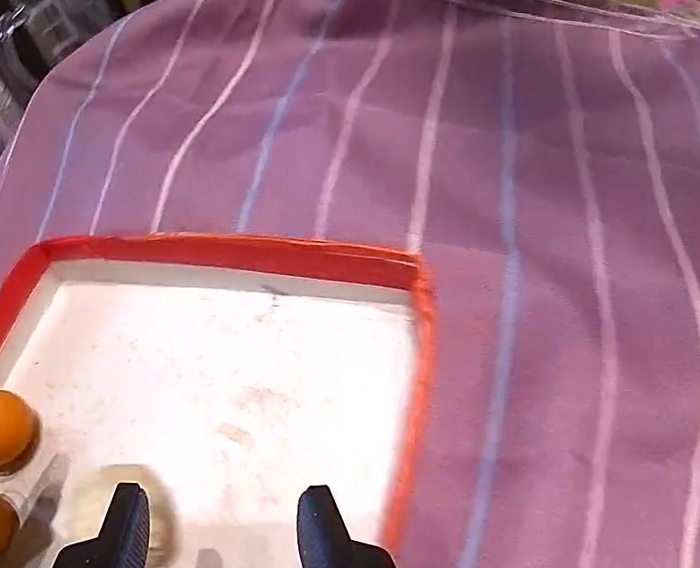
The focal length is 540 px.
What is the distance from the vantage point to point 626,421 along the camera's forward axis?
174 millimetres

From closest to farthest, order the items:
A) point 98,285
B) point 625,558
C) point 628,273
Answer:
point 625,558 → point 628,273 → point 98,285

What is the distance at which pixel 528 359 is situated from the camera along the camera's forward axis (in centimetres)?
19.4

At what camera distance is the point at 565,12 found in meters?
0.361

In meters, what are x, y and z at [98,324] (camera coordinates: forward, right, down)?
(0.240, -0.121, 0.018)

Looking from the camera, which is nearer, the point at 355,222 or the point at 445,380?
the point at 445,380

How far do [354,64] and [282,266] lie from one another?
178mm

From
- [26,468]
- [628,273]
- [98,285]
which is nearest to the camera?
[26,468]

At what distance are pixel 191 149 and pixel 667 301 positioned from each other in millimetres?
245

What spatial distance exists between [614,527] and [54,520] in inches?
8.29

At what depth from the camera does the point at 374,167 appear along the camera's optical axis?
260mm

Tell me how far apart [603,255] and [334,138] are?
142 mm

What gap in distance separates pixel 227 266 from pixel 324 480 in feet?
0.340

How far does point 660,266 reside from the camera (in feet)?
0.711

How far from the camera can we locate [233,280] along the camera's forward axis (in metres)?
0.236

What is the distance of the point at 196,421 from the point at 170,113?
0.614 ft

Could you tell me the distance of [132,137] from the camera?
282 millimetres

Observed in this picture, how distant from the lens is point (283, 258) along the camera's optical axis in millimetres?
220

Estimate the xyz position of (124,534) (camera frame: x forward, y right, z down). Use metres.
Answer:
(0.087, -0.041, 0.047)

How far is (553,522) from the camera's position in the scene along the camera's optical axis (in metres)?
0.157

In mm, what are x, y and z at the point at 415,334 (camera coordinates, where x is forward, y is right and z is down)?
(211, 26, 19)

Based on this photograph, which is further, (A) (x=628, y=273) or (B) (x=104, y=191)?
(B) (x=104, y=191)

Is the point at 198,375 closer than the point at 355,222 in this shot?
Yes
